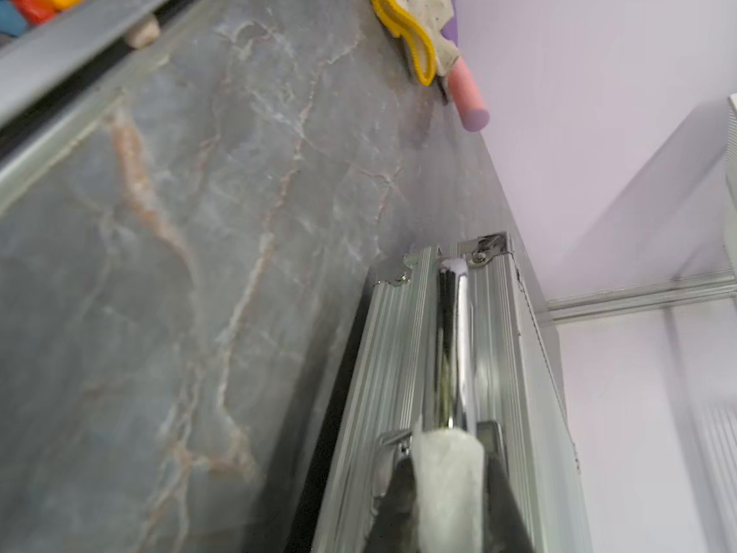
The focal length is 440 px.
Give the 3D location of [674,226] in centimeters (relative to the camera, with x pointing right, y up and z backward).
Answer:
(49.1, 7.3, -62.7)

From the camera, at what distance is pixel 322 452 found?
0.173m

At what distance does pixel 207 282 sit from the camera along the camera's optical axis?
141mm

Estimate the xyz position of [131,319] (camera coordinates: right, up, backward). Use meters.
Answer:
(-0.057, -0.009, -0.121)

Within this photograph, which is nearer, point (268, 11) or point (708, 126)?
point (268, 11)

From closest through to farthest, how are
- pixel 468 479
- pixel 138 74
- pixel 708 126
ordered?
pixel 468 479 < pixel 138 74 < pixel 708 126

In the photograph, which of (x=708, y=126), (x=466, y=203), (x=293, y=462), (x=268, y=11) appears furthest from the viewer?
(x=708, y=126)

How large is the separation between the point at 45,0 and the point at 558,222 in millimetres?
655

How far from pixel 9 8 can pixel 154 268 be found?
0.209 ft

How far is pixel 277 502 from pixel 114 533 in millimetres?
51

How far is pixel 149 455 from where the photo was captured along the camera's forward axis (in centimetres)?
12.0

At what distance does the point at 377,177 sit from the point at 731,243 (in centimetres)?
60.0

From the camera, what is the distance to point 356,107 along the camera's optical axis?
0.798ft

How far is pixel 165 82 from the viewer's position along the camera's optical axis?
0.140 metres

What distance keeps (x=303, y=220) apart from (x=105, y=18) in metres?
0.086

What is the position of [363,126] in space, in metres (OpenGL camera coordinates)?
(-0.001, 0.079, -0.245)

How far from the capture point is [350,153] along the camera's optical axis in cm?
22.8

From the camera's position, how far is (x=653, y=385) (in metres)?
0.662

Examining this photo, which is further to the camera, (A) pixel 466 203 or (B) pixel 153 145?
(A) pixel 466 203

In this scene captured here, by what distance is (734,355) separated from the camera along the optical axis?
624 mm

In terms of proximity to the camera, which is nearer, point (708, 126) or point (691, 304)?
point (708, 126)

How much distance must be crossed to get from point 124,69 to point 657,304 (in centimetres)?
84.3

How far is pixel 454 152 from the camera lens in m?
0.394
